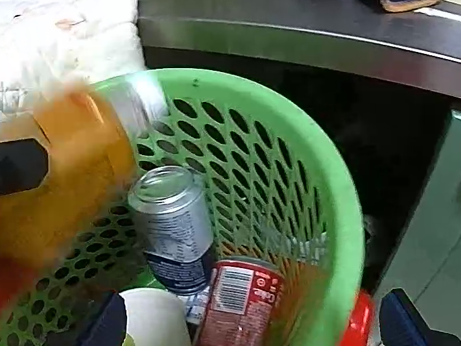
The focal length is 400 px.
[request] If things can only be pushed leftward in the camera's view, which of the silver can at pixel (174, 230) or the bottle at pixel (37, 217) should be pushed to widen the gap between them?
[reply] the bottle
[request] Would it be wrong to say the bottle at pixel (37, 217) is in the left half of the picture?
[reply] no
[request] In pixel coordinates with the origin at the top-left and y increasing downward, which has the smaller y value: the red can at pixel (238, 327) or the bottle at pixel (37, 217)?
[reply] the bottle
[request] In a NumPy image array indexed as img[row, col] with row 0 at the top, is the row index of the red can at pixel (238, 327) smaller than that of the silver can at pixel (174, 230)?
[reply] no
